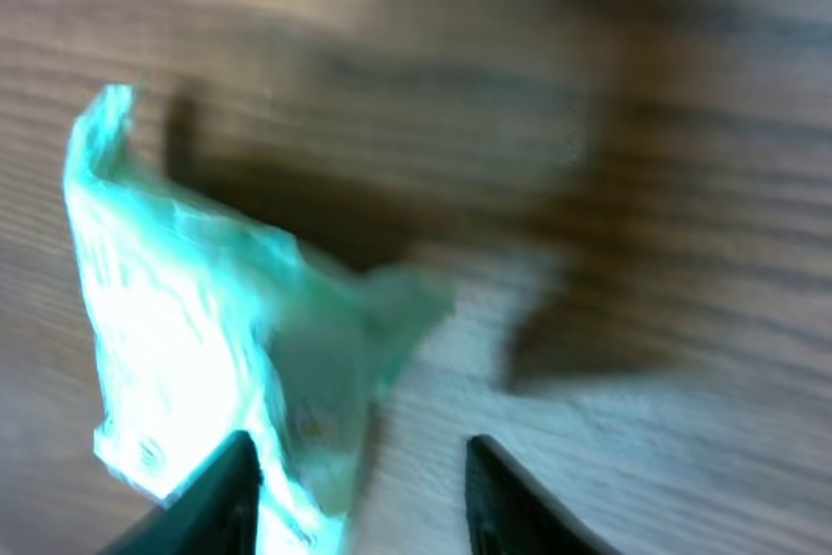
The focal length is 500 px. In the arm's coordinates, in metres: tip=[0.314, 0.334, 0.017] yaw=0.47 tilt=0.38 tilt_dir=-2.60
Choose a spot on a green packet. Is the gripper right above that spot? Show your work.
Green packet: at (253, 339)
Spot straight below the gripper: (411, 387)
Error right in the image ≈ -0.024 m
Error up in the image ≈ 0.022 m
Image right, in the arm's axes = (cos(yaw), sin(yaw)) = (cos(0.47), sin(0.47)) = (0.892, 0.453)
Image up, in the arm's axes = (-sin(yaw), cos(yaw)) = (-0.453, 0.892)
Move = error right * image right + error up * image up = -0.024 * (0.892, 0.453) + 0.022 * (-0.453, 0.892) = (-0.031, 0.009) m
Goal = tip + move = (0.314, 0.334) + (-0.031, 0.009) = (0.283, 0.343) m
Length of the move = sqrt((-0.031)^2 + 0.009^2) = 0.032 m
Lined up (within 0.02 m)? 0.032 >= 0.02, so no
